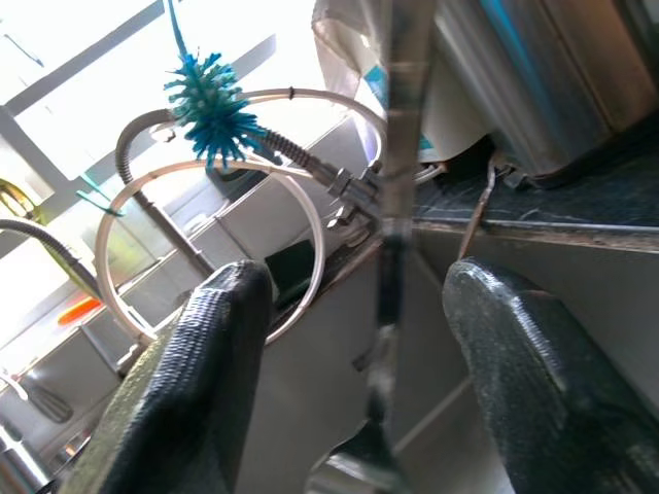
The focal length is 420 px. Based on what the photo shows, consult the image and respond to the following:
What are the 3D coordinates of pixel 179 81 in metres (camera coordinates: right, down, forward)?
(-0.118, -0.127, 0.313)

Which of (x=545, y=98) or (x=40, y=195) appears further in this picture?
(x=40, y=195)

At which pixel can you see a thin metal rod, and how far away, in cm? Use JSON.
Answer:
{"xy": [396, 155], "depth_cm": 7.7}

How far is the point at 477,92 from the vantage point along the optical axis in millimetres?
297

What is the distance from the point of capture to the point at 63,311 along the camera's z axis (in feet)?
1.714

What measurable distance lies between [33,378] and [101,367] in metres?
0.075

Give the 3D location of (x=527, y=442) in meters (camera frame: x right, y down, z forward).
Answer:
(0.031, 0.031, 0.065)

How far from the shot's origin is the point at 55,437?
1.514ft

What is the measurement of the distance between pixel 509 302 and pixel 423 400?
1.574 ft

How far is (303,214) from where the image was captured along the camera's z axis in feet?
1.690

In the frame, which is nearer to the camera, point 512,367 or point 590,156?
point 512,367

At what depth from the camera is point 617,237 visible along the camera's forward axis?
220 mm

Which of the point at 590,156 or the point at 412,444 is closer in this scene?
the point at 590,156

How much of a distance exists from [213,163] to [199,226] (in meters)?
0.198

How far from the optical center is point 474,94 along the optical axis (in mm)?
303

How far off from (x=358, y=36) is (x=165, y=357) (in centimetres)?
40.5

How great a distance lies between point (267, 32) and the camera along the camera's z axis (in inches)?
19.99

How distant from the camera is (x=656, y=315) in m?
0.230
